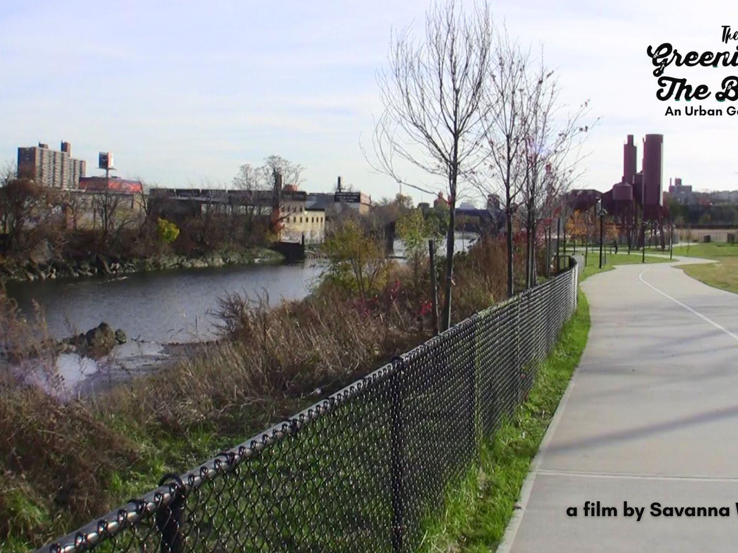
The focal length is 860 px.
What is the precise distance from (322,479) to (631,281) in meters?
30.5

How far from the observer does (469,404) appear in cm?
624

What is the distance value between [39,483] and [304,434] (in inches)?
169

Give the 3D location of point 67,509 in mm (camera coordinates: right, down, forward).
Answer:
(-2358, 1825, 6756)

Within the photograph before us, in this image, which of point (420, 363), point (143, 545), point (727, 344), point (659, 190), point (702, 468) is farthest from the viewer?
point (659, 190)

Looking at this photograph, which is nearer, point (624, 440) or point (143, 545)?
point (143, 545)

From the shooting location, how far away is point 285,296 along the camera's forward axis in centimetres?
3201

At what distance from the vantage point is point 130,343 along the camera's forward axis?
77.0 ft

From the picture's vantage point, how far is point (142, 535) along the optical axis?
17.7 feet

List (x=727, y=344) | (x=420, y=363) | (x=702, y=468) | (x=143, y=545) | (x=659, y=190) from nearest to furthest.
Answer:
(x=143, y=545), (x=420, y=363), (x=702, y=468), (x=727, y=344), (x=659, y=190)

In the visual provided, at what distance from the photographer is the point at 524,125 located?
13.7 m

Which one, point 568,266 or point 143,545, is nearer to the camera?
point 143,545

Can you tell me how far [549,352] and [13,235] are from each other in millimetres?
41194

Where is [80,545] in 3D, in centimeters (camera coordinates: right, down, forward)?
(-65, 60, 193)

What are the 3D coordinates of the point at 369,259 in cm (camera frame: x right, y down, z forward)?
(1, -51, 2544)

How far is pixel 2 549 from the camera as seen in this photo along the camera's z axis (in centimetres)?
602

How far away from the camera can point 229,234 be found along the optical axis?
75530 millimetres

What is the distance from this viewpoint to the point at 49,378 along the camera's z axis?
28.2 ft

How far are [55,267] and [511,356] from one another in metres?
48.5

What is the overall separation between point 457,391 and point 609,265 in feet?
145

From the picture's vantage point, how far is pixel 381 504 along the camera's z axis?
4324 mm

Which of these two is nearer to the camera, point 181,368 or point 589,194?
point 181,368

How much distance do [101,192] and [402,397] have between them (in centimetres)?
6926
